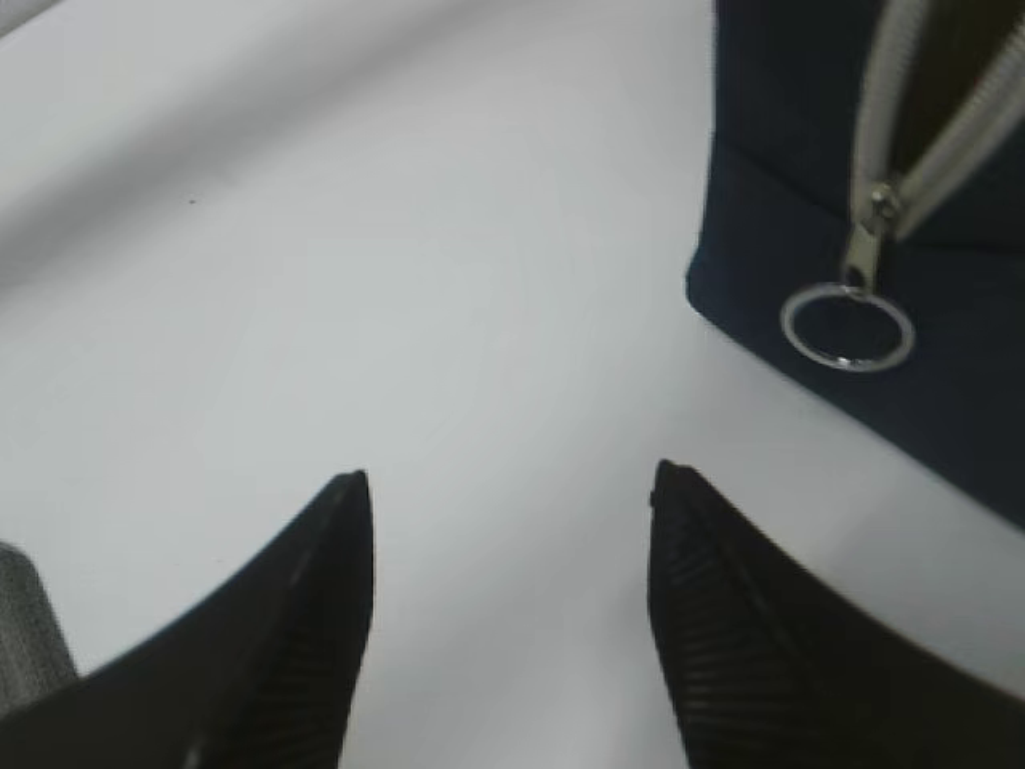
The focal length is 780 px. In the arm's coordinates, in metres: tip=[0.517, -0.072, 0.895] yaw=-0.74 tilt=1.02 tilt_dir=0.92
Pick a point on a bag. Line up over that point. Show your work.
Bag: pixel (870, 112)
Where the gripper would land: (568, 688)
Error right in the picture: about 0.073 m
Error up in the picture: about 0.077 m
Picture right, in the arm's axes = (cos(yaw), sin(yaw)) = (cos(-0.74), sin(-0.74)) = (0.738, -0.674)
Picture up, in the arm's axes = (-sin(yaw), cos(yaw)) = (0.674, 0.738)
Move = error right * picture right + error up * picture up = 0.073 * (0.738, -0.674) + 0.077 * (0.674, 0.738) = (0.106, 0.008) m
New position = tip + move = (0.517, -0.072) + (0.106, 0.008) = (0.623, -0.064) m
Distance to move = sqrt(0.106^2 + 0.008^2) = 0.106 m
Lined up before the move (within 0.02 m)? 0.106 >= 0.02, so no
